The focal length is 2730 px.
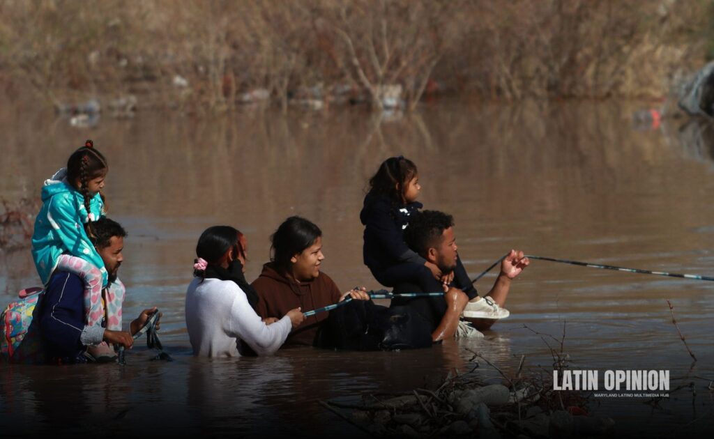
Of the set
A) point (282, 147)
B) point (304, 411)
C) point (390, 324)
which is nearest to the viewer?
point (304, 411)

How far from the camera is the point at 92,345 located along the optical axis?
45.2ft

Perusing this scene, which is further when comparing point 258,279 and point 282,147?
point 282,147

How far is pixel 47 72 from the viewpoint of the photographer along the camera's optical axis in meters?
64.0

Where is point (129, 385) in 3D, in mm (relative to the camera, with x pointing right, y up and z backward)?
(-1075, -785, -12898)

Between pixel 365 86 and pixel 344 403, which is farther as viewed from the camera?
pixel 365 86

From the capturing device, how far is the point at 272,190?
3016 centimetres

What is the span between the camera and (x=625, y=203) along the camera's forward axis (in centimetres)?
2652

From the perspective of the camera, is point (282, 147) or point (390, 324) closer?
point (390, 324)

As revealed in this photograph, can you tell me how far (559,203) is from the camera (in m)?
26.8

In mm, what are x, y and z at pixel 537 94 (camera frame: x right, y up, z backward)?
(4279, 2960, -64625)

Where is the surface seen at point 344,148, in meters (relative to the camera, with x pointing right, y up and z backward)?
(-0.19, 1.06, -40.87)

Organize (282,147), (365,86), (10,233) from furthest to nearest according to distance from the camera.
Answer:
(365,86), (282,147), (10,233)

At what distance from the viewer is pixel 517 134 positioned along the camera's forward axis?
44406mm

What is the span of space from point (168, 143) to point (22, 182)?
56.5 ft

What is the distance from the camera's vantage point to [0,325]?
14.1 metres

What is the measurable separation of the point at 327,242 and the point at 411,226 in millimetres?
7062

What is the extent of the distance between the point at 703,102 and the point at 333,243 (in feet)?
98.4

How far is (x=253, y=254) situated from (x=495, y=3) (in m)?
43.1

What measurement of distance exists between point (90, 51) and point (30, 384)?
5509cm

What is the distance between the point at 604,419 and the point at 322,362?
3502 mm

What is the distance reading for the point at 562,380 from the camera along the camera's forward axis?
1200 cm

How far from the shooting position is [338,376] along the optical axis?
42.9 ft
